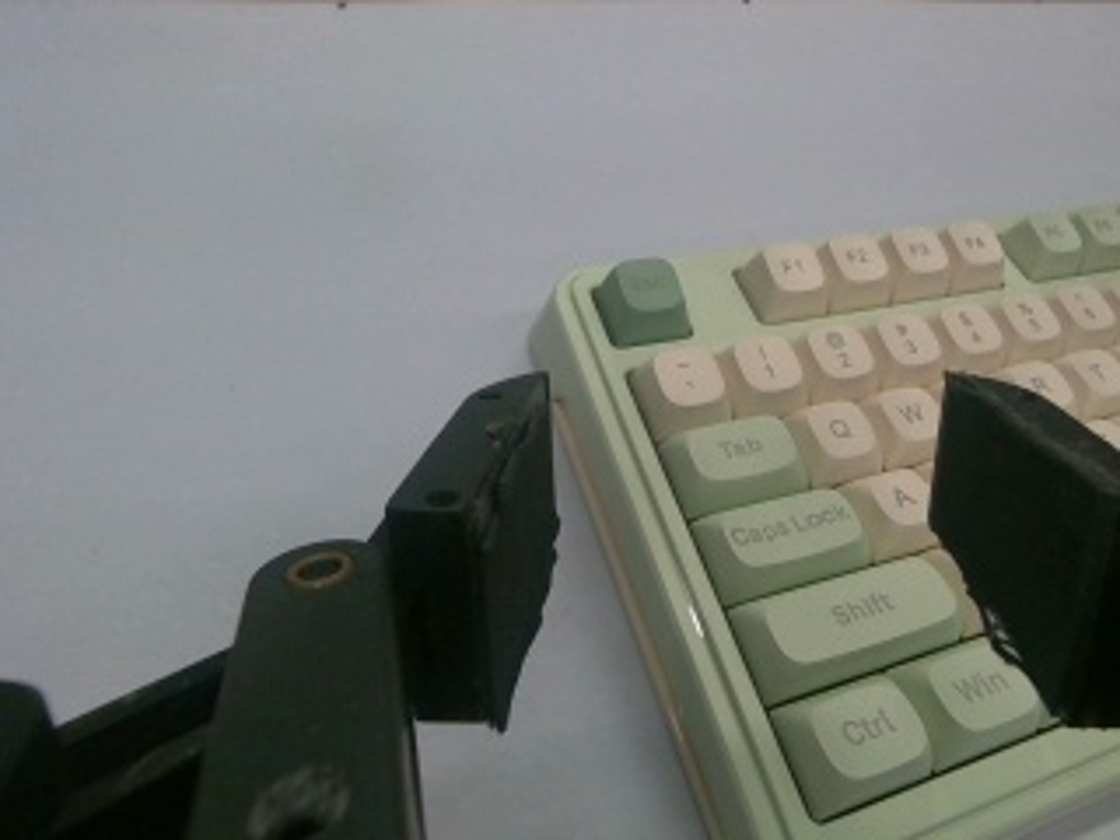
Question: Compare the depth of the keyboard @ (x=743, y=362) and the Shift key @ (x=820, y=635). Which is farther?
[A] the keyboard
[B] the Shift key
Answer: A

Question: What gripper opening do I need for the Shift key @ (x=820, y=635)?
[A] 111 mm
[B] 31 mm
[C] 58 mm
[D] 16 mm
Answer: D

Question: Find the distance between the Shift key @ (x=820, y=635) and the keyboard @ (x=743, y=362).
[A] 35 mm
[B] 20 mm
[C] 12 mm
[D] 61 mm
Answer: D

